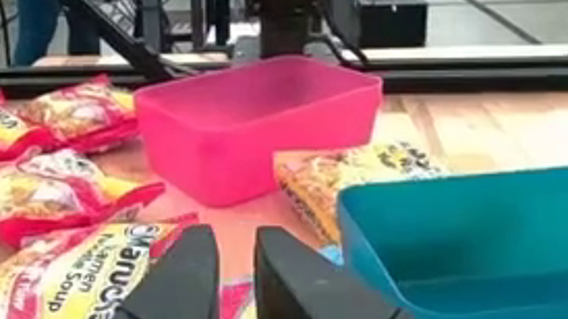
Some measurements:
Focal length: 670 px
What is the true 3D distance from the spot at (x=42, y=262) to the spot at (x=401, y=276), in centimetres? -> About 21.6 cm.
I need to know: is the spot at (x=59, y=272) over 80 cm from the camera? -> No
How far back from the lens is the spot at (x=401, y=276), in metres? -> I'd estimate 0.428 m.
